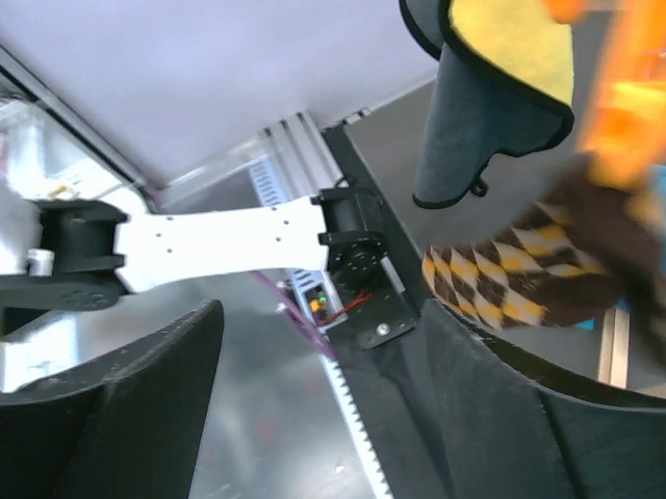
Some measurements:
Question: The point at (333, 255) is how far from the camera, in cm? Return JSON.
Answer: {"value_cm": 40.8}

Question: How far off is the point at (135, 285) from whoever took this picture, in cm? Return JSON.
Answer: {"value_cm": 38.0}

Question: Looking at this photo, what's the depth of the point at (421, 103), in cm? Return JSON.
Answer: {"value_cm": 63.7}

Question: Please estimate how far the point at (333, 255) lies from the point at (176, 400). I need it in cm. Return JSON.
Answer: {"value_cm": 31.1}

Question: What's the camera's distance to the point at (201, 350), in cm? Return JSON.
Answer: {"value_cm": 12.1}

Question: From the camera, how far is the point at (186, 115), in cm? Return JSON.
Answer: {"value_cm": 61.2}

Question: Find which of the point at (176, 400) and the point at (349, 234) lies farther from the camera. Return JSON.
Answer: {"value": "point at (349, 234)"}

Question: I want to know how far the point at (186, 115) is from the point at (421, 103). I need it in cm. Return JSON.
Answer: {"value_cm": 36.2}

